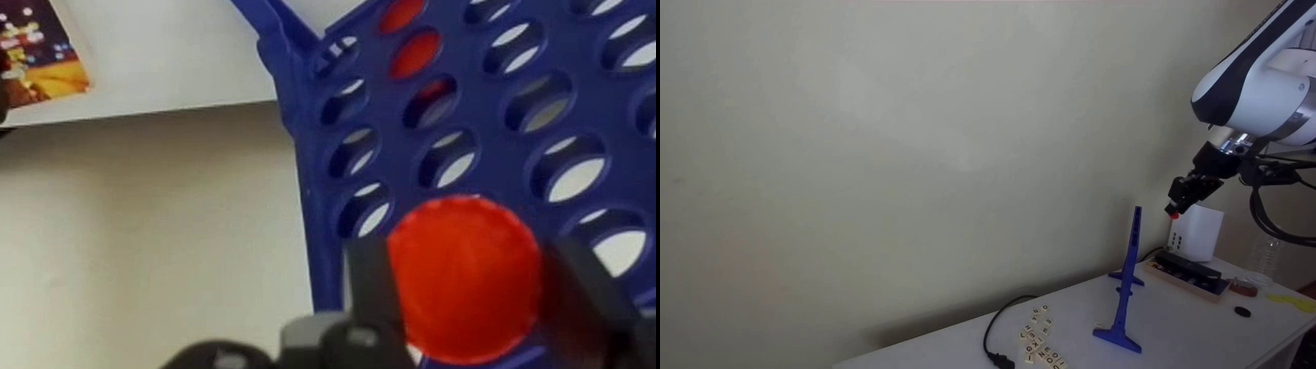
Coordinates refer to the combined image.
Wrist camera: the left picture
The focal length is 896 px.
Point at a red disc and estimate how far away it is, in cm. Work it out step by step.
Position in the image: (461, 284)
Edge pixels: (451, 196), (488, 361)
Size in pixels = sqrt((488 - 451)**2 + (361 - 196)**2) = 169 px
Real size ~ 3.1 cm
Depth = focal length * real size / size in pixels = 896 * 3.1 / 169 = 16.4 cm
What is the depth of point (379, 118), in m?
0.331
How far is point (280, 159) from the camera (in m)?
0.522
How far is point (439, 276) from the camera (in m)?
0.163
